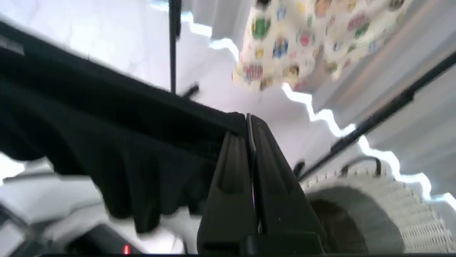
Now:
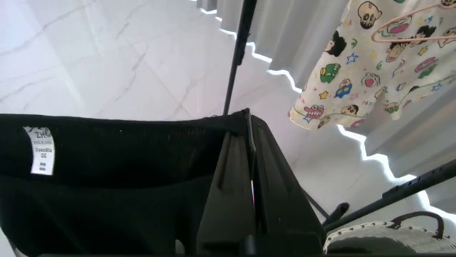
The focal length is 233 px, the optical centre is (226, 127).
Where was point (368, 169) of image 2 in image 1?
[316, 128]
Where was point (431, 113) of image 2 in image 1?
[363, 66]
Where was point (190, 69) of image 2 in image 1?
[126, 50]
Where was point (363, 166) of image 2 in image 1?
[312, 126]
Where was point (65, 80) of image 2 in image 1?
out of view
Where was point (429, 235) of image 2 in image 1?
[370, 177]
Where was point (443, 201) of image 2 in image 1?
[379, 144]
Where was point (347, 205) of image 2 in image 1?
[303, 161]
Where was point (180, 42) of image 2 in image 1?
[109, 21]
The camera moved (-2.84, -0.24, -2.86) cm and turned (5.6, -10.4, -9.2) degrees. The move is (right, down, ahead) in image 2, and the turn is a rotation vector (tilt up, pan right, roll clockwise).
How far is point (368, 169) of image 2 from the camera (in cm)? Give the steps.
Match in image 1: (316, 128)
Lens distortion: small
Corrected for the turn = (316, 128) rotated by (-5.6, 10.4, 9.2) degrees = (366, 172)
Parallax in y = 172 - 169 = 3 px, too small to triangulate
Depth by eye: about 126.0 cm
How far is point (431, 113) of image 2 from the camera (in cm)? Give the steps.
Match in image 1: (363, 66)
Lens distortion: small
Corrected for the turn = (363, 66) rotated by (-5.6, 10.4, 9.2) degrees = (432, 112)
Parallax in x = 432 - 431 = 1 px, too small to triangulate
Depth by eye: about 99.6 cm
